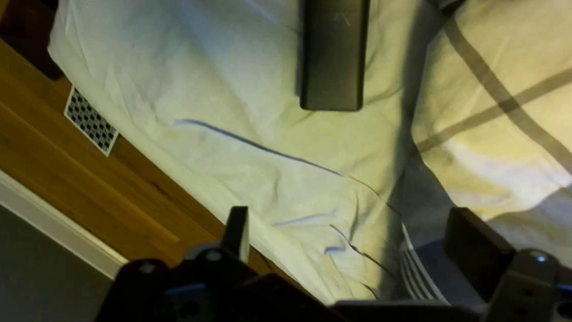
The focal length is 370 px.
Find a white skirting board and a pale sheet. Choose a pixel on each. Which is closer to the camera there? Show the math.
White skirting board: at (37, 215), depth: about 149.5 cm
Pale sheet: at (252, 175), depth: about 38.2 cm
Depths: 38.2 < 149.5
Closer to the camera: pale sheet
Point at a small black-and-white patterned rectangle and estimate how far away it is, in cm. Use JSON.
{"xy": [90, 121], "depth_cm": 118.4}
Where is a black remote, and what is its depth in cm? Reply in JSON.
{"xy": [335, 60], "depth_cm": 28.4}
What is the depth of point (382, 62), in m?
0.297
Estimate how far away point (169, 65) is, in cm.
32.7
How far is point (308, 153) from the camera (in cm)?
35.8
